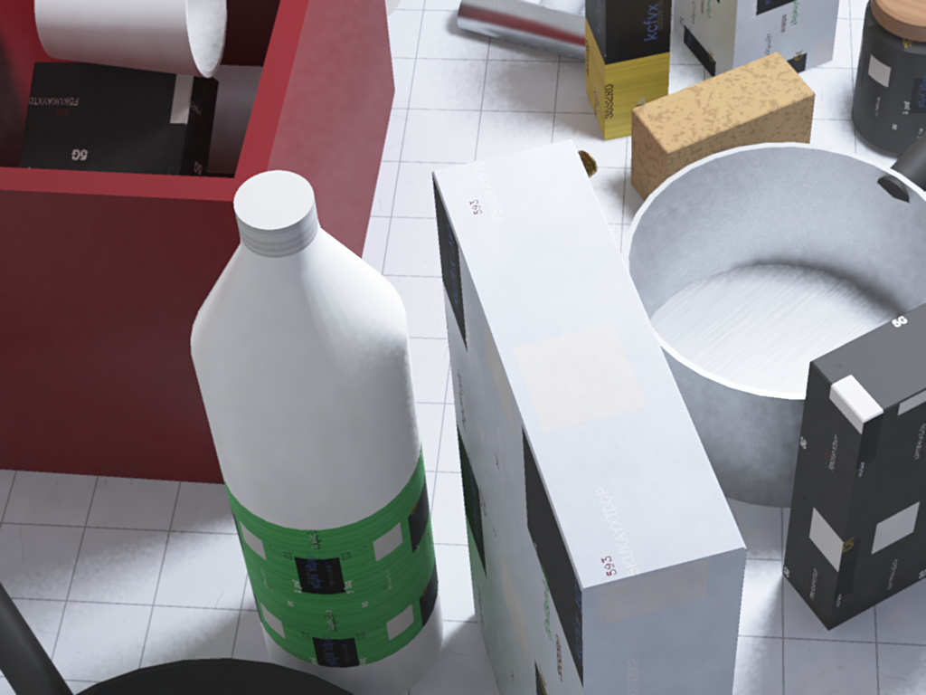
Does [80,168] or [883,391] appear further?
[80,168]

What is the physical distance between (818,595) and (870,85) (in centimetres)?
32.8

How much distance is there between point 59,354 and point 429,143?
311mm

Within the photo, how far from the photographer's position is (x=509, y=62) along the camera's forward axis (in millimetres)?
1236

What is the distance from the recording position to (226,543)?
1.02m

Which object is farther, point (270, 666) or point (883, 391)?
point (270, 666)

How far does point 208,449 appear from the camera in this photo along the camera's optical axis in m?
1.02

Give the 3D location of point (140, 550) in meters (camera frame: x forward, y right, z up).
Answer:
(1.023, -0.166, -0.104)

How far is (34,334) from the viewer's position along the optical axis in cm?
96.3

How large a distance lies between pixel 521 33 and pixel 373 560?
18.41 inches

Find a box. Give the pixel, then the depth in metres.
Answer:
(118, 119), 1.036 metres

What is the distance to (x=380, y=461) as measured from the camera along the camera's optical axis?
81.9 centimetres

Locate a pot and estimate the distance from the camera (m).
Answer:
[772, 288], 1.104 m

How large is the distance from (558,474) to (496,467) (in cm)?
11.0

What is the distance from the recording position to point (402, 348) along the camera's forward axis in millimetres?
797

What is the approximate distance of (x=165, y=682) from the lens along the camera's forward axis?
0.93m

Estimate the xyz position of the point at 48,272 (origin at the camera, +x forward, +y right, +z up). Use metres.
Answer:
(0.925, -0.193, 0.035)

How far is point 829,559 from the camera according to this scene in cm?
93.1

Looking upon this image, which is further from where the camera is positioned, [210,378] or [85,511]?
[85,511]
